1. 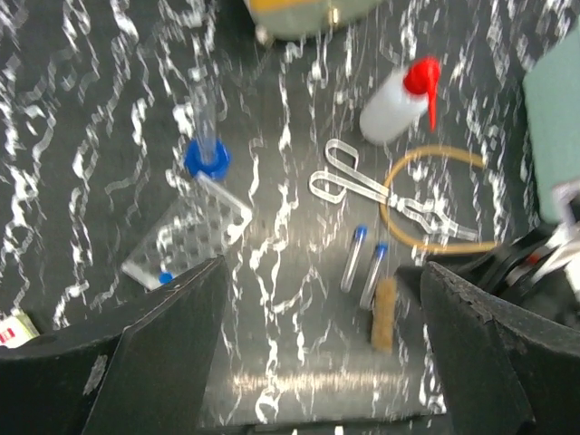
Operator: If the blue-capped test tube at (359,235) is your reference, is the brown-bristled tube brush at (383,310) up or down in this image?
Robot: down
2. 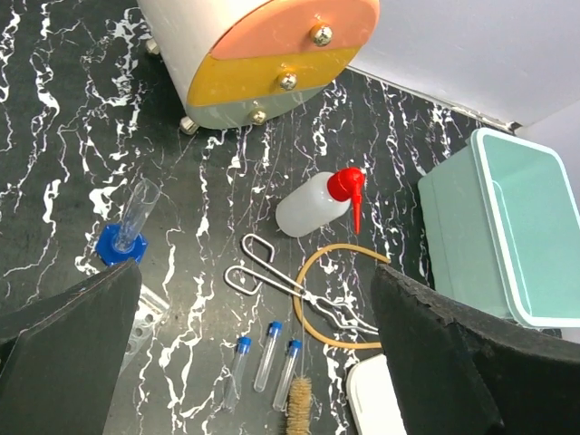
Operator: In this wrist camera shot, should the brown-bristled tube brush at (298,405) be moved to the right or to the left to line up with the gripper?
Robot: left
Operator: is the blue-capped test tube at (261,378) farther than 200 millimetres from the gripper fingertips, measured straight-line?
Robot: yes
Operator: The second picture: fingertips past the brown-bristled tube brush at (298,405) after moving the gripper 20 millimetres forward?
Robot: no
